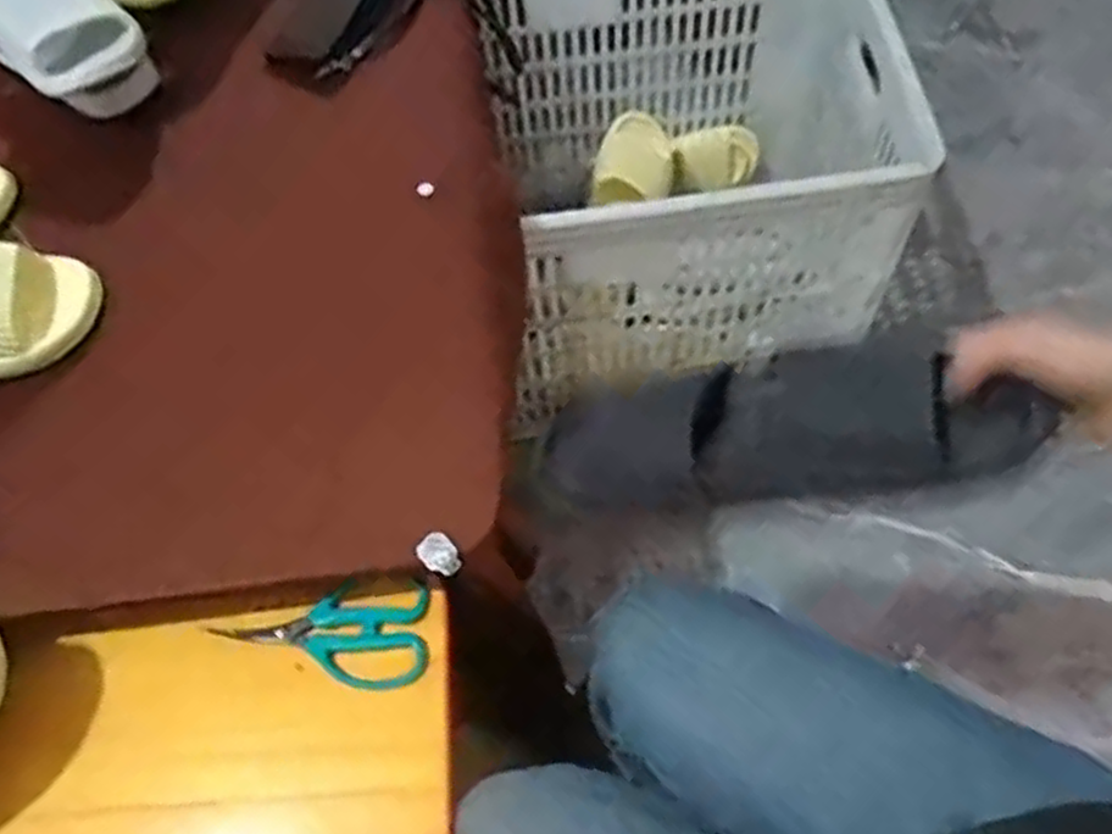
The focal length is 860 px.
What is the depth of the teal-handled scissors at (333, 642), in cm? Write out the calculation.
Edges: (209, 633), (423, 637)
Real size parallel to the image plane ≈ 15.2 cm
Size in pixels = √((423 − 209)² + (637 − 633)²) = 214 px
Distance = focal length × real size ÷ size in pixels = 860 × 15.2 ÷ 214 = 61.1 cm
